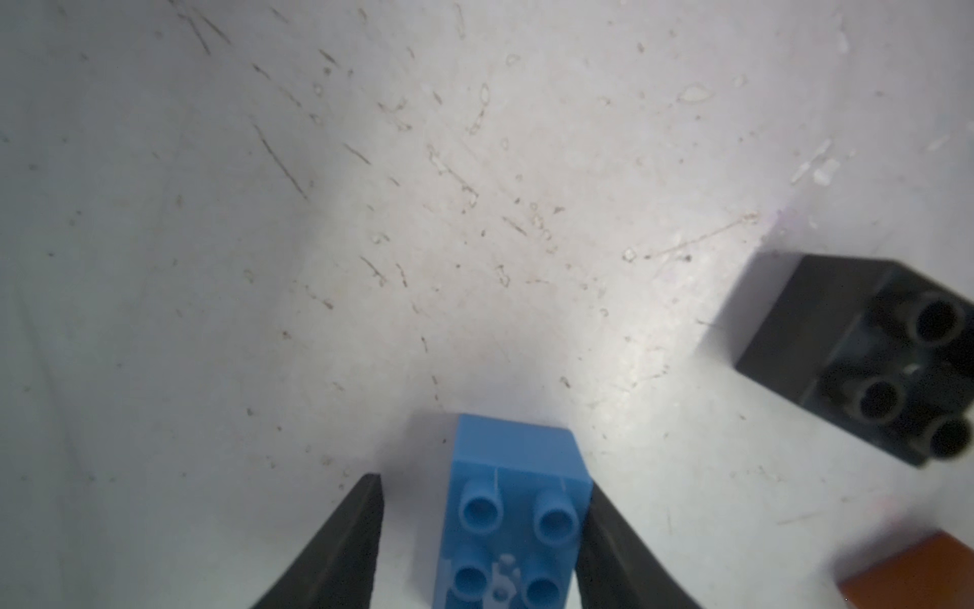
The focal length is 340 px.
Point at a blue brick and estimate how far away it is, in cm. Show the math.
Location: (519, 496)
Edge pixels: (445, 511), (580, 529)
Size in the image = √((580 - 445)² + (529 - 511)²) = 136 px
True size ≈ 3.0 cm
Distance from the camera = focal length · true size / size in the image = 340 · 3.0 / 136 = 7.5 cm
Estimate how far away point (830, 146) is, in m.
0.079
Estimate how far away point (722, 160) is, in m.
0.080
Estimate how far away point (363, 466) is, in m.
0.098
